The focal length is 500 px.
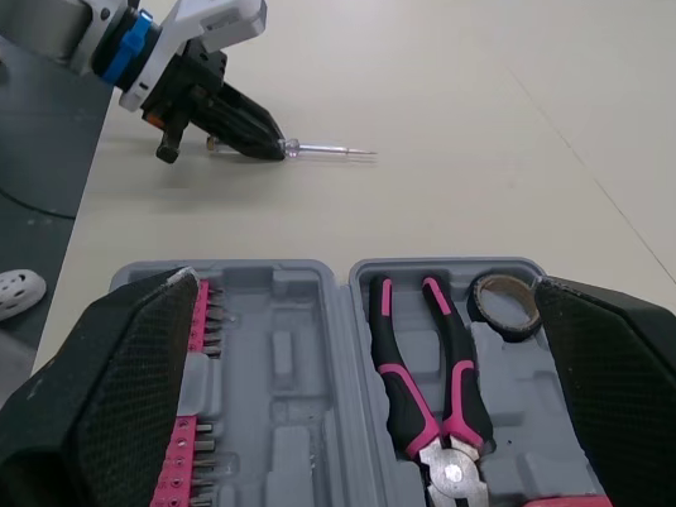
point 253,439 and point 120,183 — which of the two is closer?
point 253,439

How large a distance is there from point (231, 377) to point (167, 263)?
75mm

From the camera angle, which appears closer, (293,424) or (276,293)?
(293,424)

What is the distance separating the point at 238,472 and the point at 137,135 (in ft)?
0.849

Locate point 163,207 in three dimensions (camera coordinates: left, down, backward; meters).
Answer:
(0.113, -0.029, -0.317)

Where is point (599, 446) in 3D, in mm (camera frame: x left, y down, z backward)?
(-42, 31, -81)

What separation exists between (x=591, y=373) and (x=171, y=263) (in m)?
0.227

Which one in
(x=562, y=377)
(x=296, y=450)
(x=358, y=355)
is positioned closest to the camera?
(x=562, y=377)

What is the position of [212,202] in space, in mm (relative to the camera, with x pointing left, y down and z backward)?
(83, -33, -324)

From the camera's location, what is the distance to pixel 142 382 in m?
0.071

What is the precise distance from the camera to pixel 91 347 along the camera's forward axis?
2.50 inches

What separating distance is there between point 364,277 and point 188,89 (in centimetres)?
16.4

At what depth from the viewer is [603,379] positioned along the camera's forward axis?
0.078m

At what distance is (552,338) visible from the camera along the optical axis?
0.314ft

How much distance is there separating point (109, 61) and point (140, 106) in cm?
3.1

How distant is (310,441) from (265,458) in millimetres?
20

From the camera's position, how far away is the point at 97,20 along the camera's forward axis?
0.284m

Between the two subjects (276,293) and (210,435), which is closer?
(210,435)

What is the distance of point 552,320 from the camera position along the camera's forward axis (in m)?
0.095

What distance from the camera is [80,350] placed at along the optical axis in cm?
6.3

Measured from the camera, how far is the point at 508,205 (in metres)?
0.362

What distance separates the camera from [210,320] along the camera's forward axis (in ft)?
0.833

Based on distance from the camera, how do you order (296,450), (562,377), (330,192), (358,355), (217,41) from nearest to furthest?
(562,377) < (296,450) < (358,355) < (217,41) < (330,192)
